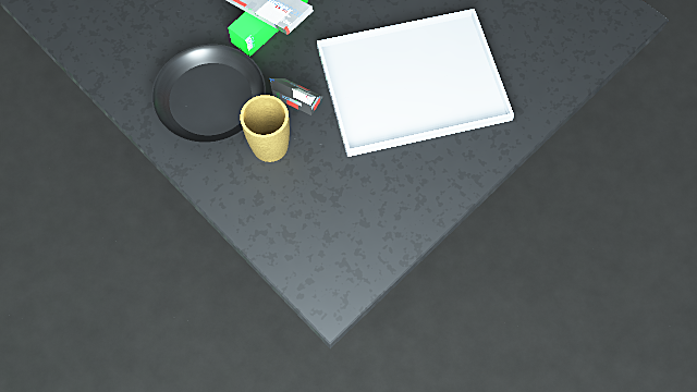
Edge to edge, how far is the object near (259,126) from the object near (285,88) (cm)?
4
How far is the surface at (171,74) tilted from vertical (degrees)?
52
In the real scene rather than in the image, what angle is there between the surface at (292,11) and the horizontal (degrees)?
16
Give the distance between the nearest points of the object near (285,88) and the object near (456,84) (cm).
1
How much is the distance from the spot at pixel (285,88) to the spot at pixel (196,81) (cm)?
14
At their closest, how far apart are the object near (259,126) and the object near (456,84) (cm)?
7
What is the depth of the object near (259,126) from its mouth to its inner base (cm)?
8
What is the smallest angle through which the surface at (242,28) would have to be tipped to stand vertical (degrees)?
89
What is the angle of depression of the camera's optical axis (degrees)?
68
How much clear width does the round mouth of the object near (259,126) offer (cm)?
5
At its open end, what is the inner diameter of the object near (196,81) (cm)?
16
